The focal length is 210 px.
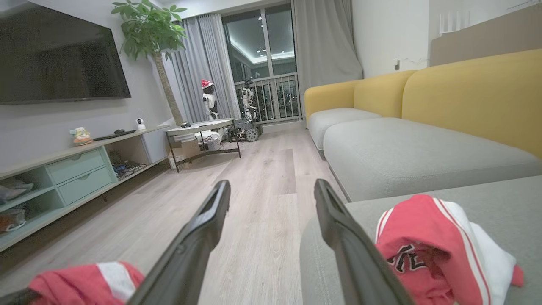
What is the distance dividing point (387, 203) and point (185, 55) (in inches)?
159.22

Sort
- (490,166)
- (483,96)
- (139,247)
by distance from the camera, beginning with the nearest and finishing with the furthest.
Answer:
(490,166) → (483,96) → (139,247)

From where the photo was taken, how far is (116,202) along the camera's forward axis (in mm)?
1829

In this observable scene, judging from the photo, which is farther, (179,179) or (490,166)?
(179,179)

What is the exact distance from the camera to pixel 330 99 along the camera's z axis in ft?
9.361

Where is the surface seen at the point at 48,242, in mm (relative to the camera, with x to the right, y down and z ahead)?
(-1455, 590, 1326)

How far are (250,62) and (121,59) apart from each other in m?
2.253

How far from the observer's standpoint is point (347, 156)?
1.071 metres

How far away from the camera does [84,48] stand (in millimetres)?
1916

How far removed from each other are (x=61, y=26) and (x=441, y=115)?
2.957 metres

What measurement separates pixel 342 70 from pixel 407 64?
1.470 metres

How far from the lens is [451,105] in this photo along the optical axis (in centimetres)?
110.0

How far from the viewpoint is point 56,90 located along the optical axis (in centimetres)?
162.4

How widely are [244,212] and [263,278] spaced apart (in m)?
0.525

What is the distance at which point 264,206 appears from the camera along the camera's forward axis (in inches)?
51.91

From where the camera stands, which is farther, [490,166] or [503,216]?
[490,166]

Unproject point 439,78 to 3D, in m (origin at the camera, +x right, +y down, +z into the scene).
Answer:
(0.975, -0.431, 1.190)

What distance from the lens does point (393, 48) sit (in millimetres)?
2284

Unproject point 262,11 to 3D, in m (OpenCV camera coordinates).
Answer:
(-0.146, -2.614, 3.867)

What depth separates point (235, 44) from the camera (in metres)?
4.090

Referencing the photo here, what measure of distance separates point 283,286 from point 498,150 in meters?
0.894

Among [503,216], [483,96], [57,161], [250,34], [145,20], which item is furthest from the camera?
[250,34]

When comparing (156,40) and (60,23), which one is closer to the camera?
(60,23)
